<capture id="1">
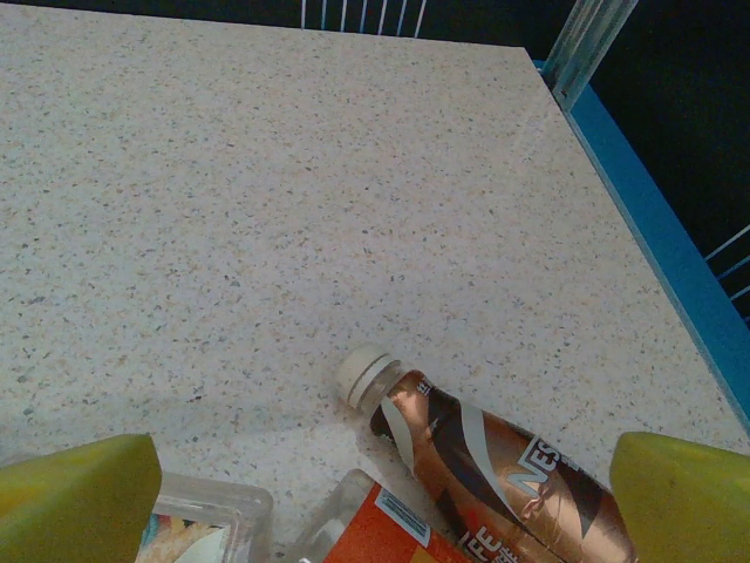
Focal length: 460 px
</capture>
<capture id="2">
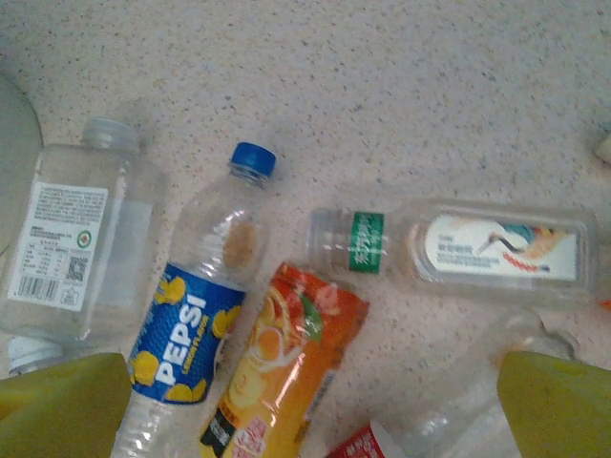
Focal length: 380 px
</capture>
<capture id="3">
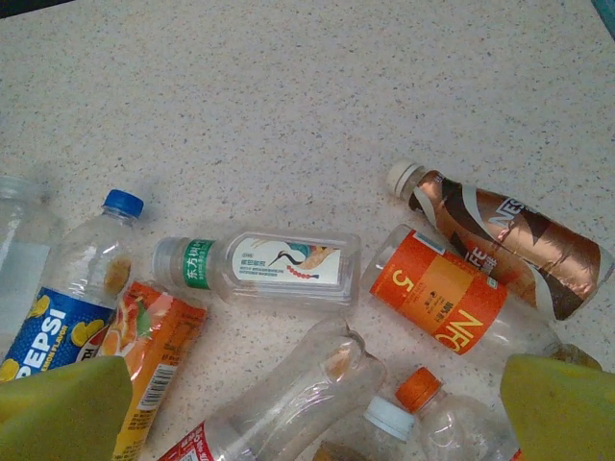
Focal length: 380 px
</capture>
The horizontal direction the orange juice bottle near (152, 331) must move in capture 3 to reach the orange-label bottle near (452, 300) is right.
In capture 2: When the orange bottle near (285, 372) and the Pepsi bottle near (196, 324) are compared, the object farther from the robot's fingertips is the Pepsi bottle.
